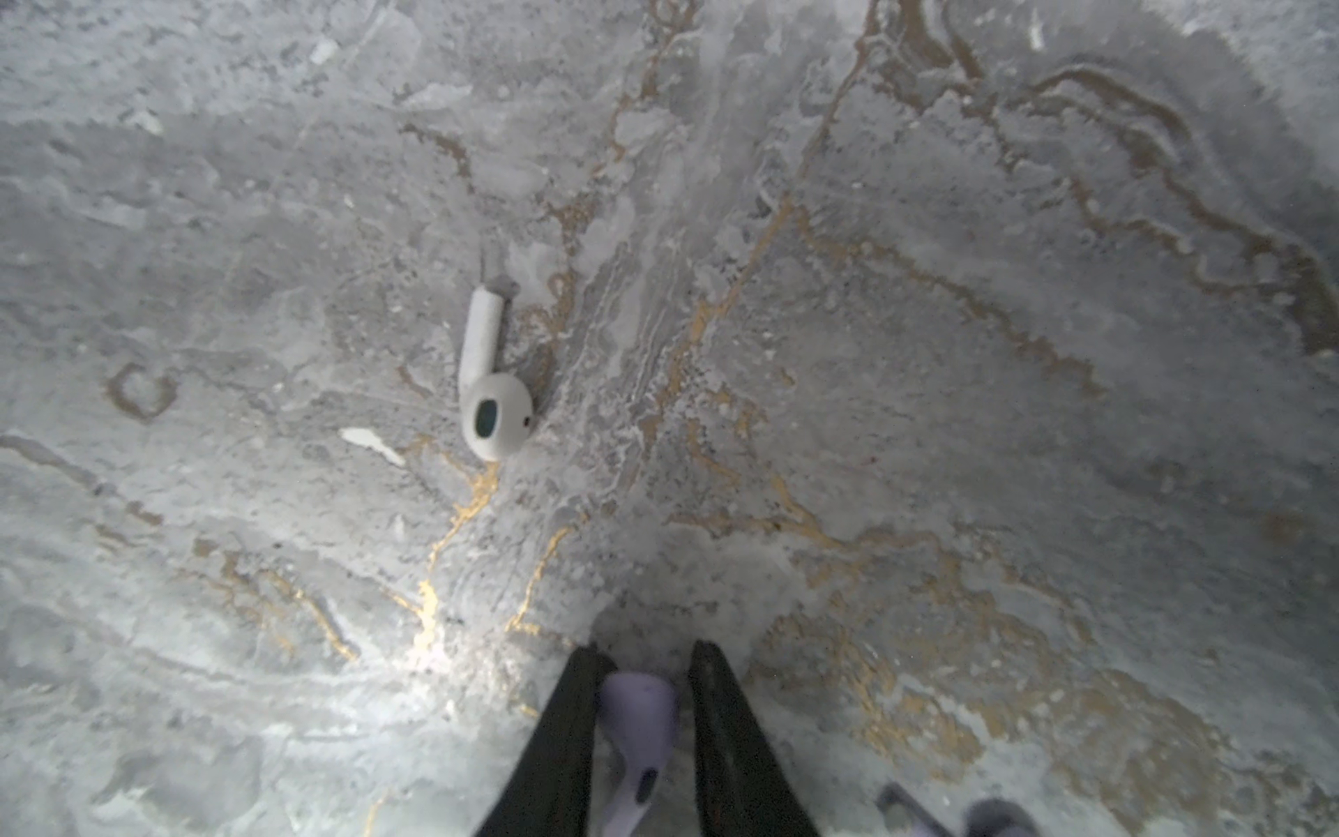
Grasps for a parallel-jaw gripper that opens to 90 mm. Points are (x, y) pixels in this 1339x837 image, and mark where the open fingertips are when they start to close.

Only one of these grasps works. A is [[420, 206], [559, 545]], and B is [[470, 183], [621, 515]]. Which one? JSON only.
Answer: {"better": "A", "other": "slips"}

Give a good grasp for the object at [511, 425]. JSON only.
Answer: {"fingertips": [[418, 418], [577, 373]]}

